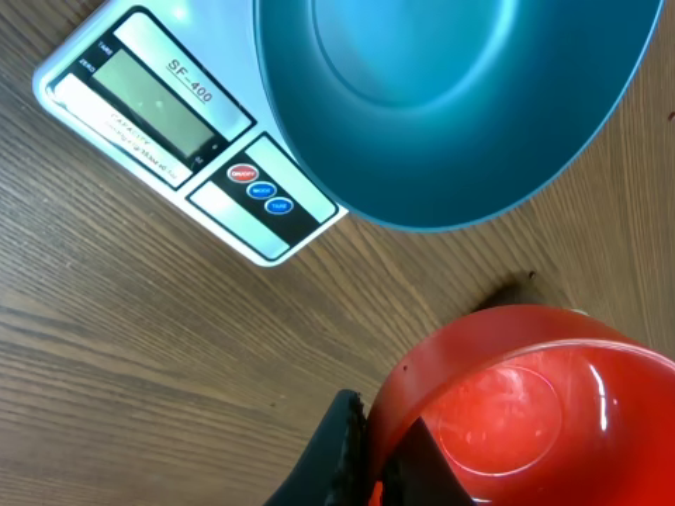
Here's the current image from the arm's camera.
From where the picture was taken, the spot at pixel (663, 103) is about 355 mm away.
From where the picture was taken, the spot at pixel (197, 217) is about 254 mm away.
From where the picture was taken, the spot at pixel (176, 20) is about 194 mm away.
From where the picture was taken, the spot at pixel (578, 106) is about 203 mm away.
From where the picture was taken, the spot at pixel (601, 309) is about 506 mm away.
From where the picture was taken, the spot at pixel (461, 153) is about 228 mm away.
